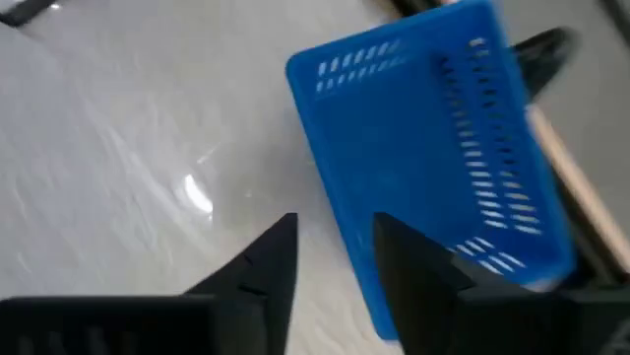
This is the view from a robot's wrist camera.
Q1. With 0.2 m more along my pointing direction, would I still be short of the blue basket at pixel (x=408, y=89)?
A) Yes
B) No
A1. B)

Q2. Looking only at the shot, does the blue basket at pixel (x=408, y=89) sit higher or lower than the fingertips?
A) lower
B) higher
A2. B)

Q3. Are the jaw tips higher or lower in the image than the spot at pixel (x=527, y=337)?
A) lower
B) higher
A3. B)

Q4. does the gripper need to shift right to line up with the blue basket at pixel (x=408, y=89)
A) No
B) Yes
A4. B)

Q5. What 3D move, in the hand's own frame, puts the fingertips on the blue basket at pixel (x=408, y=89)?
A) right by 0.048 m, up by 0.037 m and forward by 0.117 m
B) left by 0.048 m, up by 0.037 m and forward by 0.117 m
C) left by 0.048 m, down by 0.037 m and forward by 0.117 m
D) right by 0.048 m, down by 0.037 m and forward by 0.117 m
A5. A)

